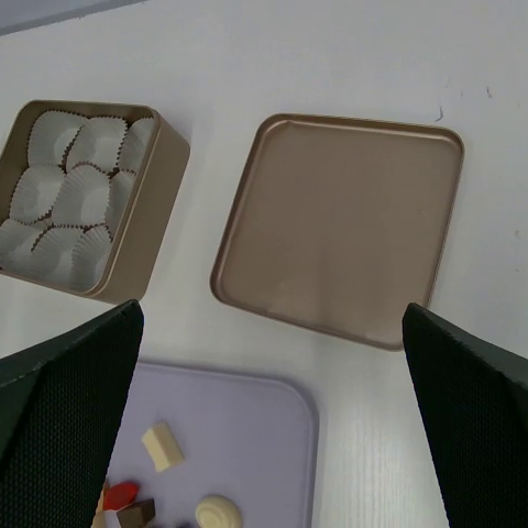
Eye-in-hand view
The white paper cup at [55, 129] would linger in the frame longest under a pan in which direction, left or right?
left
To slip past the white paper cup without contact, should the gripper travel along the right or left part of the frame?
right
